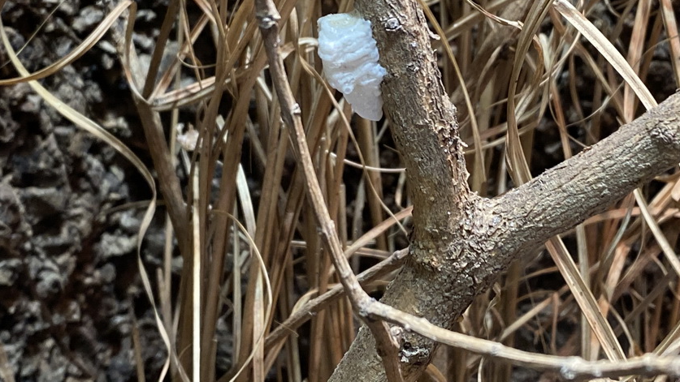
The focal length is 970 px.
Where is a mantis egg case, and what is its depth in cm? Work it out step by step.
Pixel: (352, 62)
Edge pixels: (333, 14), (374, 119)
Apparent size = sqrt((374 - 333)**2 + (119 - 14)**2) = 113 px
Actual size ~ 2.5 cm
Depth = focal length * actual size / apparent size = 970 * 2.5 / 113 = 21.5 cm
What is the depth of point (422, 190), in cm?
22.3
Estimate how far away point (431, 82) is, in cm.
21.6
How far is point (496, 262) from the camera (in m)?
0.23
